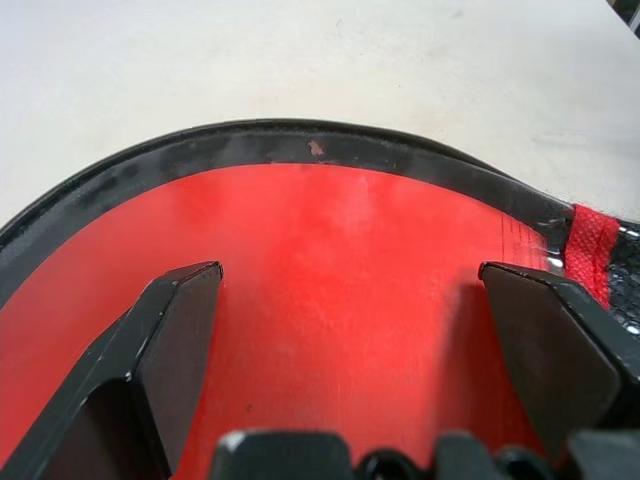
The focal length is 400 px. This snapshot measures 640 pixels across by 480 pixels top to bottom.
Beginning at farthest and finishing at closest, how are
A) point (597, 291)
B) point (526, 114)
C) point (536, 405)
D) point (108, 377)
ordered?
point (526, 114) > point (597, 291) > point (536, 405) > point (108, 377)

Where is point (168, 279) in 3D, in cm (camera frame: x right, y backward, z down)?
(-3.1, -8.0, 0.8)

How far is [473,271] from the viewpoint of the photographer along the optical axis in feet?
0.35

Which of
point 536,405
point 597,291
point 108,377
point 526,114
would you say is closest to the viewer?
point 108,377

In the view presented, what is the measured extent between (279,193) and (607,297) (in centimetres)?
9.7

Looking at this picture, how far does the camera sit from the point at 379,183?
0.13 m

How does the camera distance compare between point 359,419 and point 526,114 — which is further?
point 526,114

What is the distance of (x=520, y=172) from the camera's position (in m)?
0.14

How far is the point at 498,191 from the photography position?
4.73 inches

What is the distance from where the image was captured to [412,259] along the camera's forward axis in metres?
0.11

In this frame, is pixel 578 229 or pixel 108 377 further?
pixel 578 229

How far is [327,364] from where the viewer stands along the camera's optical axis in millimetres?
95

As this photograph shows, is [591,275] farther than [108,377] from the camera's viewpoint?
Yes

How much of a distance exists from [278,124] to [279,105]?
45 mm

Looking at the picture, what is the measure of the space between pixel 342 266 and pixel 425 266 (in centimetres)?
2.3

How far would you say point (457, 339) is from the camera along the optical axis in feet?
0.32

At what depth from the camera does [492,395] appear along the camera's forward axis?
90mm

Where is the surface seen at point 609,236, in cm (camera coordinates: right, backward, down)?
(7.9, -10.6, -0.2)

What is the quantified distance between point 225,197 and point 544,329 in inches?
3.78

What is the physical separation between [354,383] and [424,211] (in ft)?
0.18

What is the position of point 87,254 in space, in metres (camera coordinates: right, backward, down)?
(-0.068, -0.115, 0.004)

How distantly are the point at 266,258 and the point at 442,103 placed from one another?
0.12 meters

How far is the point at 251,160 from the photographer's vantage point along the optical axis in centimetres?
13.7
